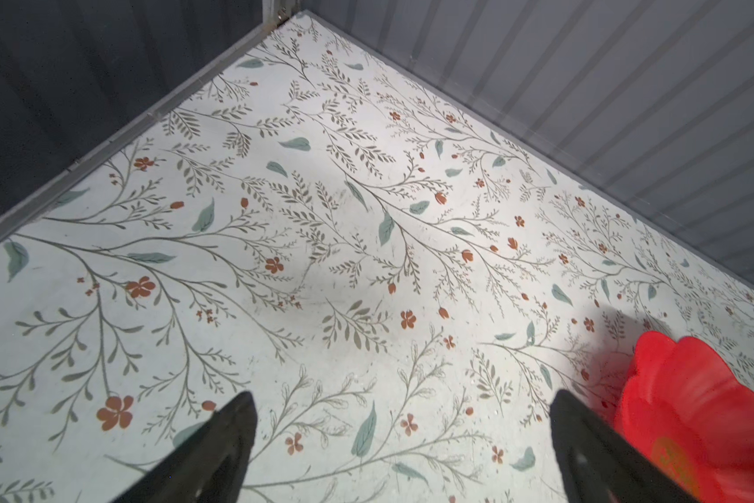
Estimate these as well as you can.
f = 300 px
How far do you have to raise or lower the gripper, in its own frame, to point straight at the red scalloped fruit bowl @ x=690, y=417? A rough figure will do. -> down: 24 cm
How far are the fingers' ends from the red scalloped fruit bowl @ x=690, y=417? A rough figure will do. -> approximately 44 cm
